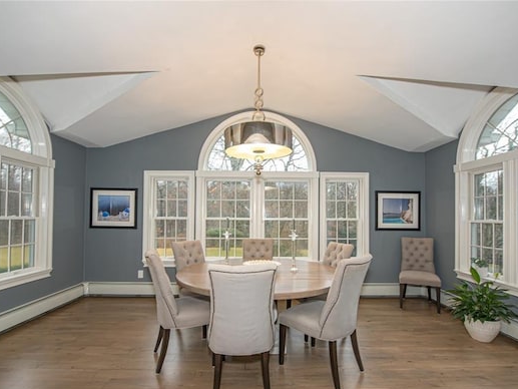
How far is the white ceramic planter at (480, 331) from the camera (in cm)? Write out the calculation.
Endpoints: (463, 324), (501, 327)
Physical size ≈ 38.5 cm
Apparent size = √((501 − 463)² + (327 − 324)²) = 38 px
Focal length ≈ 290 px
Distance = focal length × physical size / apparent size = 290 × 38.5 / 38 = 293.8 cm
